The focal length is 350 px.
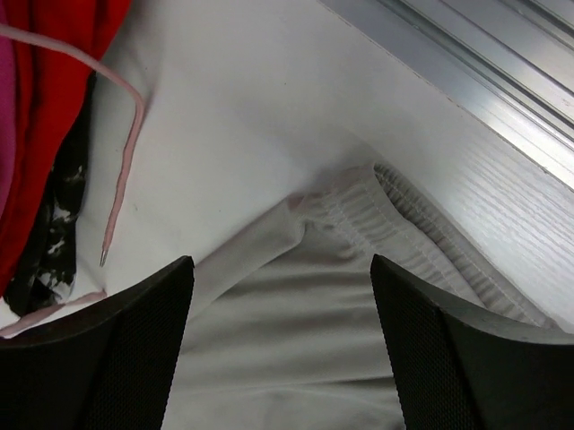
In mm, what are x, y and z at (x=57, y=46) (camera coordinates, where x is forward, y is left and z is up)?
(160, 105, 79)

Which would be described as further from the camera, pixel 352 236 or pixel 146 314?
pixel 352 236

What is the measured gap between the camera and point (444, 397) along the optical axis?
85 millimetres

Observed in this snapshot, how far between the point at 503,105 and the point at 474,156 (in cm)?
2.8

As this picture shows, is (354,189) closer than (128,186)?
Yes

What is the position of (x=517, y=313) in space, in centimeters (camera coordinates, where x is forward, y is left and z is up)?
(18.4, -12.3, -5.2)

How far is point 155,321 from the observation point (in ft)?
0.349

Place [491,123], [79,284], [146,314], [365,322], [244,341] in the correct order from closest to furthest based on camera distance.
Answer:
1. [146,314]
2. [491,123]
3. [365,322]
4. [244,341]
5. [79,284]

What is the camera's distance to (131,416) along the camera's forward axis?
90 millimetres

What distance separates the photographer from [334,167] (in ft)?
0.659

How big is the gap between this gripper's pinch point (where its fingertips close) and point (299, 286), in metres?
0.078

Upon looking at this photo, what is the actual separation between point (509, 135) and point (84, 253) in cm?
31.3

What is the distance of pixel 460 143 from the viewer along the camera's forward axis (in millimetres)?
176

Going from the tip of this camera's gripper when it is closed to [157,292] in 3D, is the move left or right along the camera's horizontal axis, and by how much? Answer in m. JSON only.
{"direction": "left", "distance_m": 0.038}

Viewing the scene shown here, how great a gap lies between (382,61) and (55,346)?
180 millimetres

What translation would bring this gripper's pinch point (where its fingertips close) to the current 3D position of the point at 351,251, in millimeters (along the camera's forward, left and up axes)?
(54, -40, 0)

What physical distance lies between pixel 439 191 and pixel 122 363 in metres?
0.165

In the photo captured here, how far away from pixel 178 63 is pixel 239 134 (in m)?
0.060

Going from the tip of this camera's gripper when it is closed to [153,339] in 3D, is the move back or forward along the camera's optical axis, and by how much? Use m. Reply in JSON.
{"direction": "back", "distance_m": 0.044}

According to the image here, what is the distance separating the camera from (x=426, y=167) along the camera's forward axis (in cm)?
18.4

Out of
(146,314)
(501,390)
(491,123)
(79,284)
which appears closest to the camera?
(501,390)

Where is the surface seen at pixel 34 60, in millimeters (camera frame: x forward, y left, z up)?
(169, 122, 76)

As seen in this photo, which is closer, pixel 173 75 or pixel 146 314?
pixel 146 314

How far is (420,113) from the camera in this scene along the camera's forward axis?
0.586ft

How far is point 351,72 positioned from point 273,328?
0.167 meters

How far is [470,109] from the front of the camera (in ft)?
0.575

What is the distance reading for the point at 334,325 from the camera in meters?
0.220
